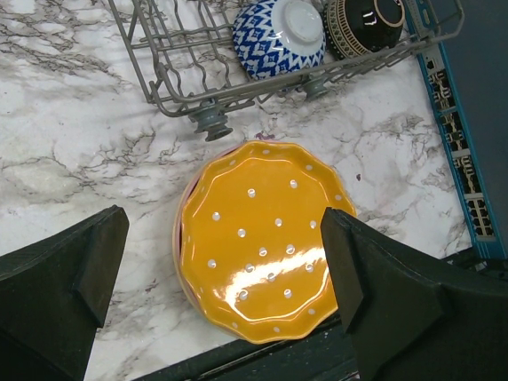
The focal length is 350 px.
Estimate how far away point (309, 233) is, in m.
0.373
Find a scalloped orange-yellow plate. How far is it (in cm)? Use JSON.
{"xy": [252, 265], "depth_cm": 34.4}
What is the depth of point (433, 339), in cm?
7.0
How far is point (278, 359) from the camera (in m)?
0.376
